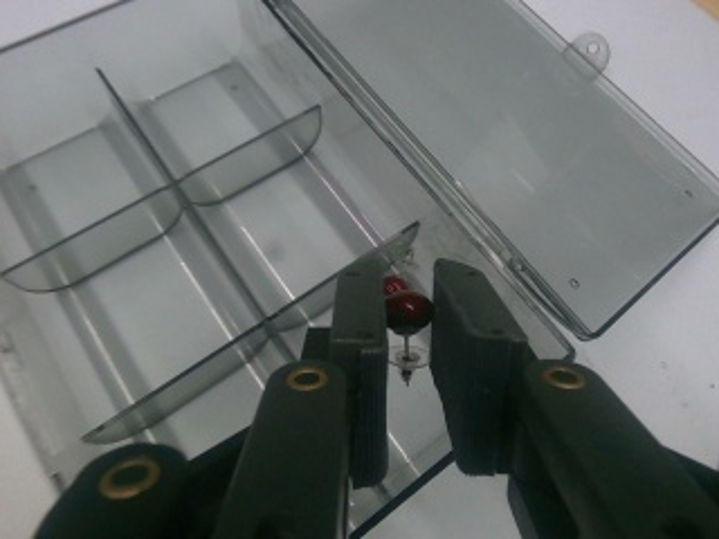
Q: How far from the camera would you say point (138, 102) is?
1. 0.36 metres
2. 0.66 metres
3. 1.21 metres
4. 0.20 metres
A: 4.
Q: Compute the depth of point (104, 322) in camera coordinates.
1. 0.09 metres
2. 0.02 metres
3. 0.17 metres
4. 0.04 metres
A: 3.
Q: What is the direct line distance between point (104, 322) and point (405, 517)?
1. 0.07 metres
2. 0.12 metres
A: 2.
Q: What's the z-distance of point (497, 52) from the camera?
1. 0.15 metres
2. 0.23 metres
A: 2.
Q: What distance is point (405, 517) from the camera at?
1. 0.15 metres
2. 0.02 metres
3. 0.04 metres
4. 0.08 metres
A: 1.
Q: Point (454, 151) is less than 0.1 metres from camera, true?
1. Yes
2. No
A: 2.
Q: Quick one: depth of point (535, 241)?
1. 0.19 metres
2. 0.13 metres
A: 1.
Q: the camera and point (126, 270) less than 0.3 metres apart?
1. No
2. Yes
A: 2.
